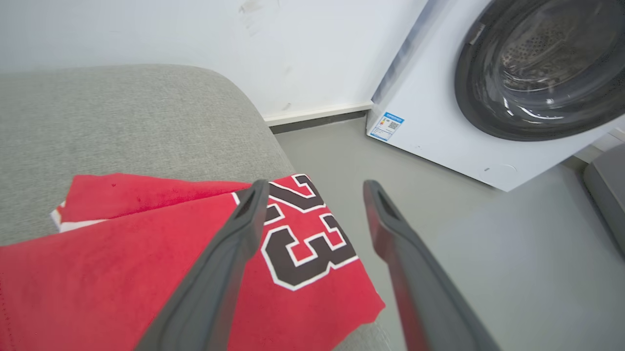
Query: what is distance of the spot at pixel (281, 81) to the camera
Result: 62.0 centimeters
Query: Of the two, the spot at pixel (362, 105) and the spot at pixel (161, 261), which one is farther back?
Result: The spot at pixel (362, 105)
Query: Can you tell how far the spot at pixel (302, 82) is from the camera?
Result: 66.0 centimeters
